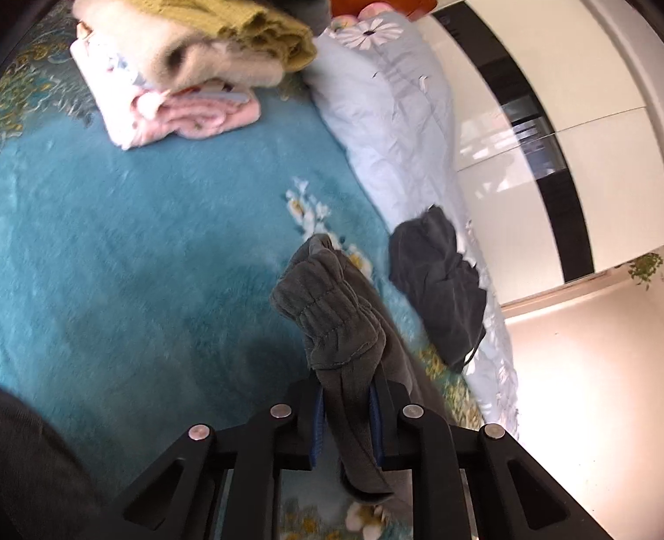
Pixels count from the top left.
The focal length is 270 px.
pale blue quilt (x, y):
(395, 111)
point (398, 260) distance from viewpoint (millimetres):
532
pixel of the dark garment:
(439, 282)
closer to viewer the bed located at (141, 243) vs point (382, 130):
bed located at (141, 243)
point (470, 157) camera distance (millimetres):
1455
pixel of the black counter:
not visible
